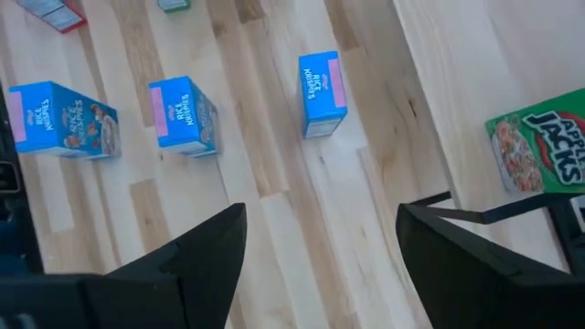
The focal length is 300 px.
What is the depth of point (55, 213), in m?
0.42
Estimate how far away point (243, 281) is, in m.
0.42
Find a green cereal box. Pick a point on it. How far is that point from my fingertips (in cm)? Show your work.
Where the fingertips would meet: at (325, 216), depth: about 10.9 cm
Green cereal box: at (537, 138), depth: about 23.5 cm
Forward = object depth - fingertip depth = 23.5 - 10.9 = 12.6 cm
Right of the fingertips: about 18.3 cm
Down from the fingertips: about -4.1 cm
Total distance = sqrt(forward^2 + right^2 + down^2) = sqrt(12.6^2 + 18.3^2 + (-4.1)^2) = 22.6 cm
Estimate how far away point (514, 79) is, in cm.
29.3
